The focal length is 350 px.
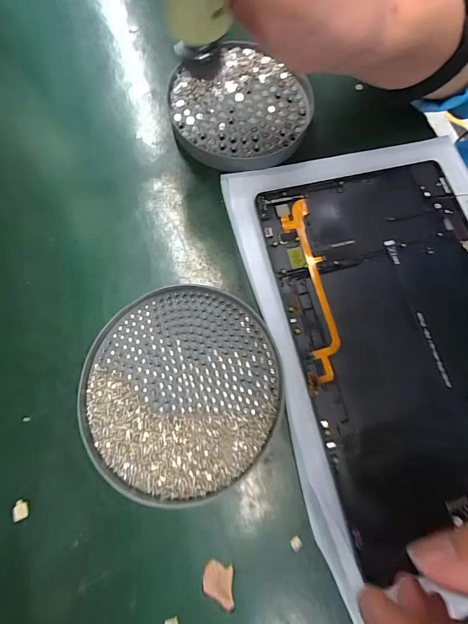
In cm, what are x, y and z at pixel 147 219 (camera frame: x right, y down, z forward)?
(-6.2, -7.0, 24.8)

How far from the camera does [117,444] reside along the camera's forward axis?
21.9cm

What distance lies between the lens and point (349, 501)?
22.6 centimetres

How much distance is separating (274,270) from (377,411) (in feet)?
0.353

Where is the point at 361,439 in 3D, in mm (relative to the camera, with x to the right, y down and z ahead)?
(77, 71, 233)

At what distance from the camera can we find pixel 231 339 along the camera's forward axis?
232mm

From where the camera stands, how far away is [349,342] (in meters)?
0.241

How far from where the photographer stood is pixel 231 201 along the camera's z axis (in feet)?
0.815

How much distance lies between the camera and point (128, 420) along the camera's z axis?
221 mm

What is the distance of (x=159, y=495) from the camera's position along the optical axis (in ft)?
0.704

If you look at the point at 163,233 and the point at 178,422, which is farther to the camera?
the point at 163,233

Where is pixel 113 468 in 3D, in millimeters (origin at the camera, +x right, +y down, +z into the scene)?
(-64, 77, 216)

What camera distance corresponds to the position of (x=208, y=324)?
0.233 meters

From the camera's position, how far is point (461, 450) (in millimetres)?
236

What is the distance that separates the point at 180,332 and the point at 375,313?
5.18 inches

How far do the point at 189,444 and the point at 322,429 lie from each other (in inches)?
3.10

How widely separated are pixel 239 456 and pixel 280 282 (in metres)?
0.105

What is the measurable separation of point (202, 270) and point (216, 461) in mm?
112

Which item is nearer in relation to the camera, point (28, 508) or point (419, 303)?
point (28, 508)
